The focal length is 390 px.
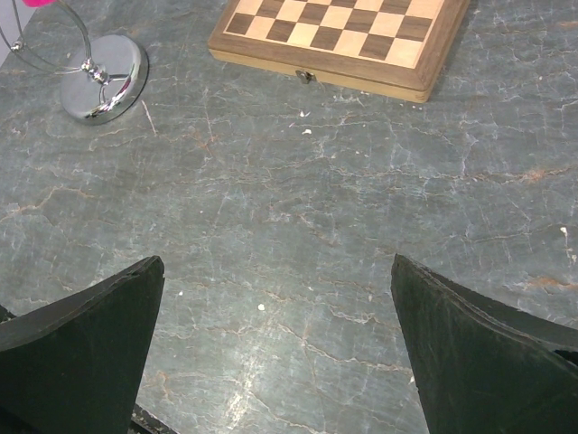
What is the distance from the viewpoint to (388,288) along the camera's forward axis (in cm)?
37.3

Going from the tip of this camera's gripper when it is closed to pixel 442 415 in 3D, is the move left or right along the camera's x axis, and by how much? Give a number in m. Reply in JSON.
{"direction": "right", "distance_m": 0.046}

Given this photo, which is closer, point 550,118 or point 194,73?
point 550,118

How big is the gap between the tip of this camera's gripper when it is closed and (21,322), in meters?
0.085

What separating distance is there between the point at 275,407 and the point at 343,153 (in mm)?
268

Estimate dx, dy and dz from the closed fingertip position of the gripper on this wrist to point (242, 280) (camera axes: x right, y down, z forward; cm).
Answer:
(-4.5, 5.1, 26.9)

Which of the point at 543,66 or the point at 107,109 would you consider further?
the point at 107,109

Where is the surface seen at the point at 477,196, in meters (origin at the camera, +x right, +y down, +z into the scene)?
(0.179, -0.019, 0.375)

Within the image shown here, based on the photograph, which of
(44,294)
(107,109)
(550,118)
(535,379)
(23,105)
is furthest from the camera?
(23,105)

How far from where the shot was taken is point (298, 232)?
417mm

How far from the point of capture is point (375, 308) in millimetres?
371

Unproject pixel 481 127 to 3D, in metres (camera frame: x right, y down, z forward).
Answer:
(0.193, -0.090, 0.394)

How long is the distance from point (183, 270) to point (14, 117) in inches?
17.01

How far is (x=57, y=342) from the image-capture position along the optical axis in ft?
0.256

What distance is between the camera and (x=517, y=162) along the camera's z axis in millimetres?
374

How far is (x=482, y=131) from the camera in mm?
393

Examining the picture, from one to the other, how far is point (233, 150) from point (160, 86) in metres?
0.168

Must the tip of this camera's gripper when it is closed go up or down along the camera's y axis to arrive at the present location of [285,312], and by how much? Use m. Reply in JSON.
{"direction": "down", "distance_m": 0.079}

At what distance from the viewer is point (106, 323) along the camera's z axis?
0.100 meters

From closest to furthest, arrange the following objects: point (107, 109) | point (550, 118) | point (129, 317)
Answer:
point (129, 317), point (550, 118), point (107, 109)

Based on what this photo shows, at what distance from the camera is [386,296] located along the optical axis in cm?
37.1

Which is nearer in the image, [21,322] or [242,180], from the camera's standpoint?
[21,322]

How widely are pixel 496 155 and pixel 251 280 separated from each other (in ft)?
0.903

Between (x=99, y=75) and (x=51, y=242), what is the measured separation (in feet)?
0.805

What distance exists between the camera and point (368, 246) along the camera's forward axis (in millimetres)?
391

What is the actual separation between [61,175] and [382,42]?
1.515 feet

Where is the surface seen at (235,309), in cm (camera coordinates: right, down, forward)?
(-5.7, 9.8, 41.1)
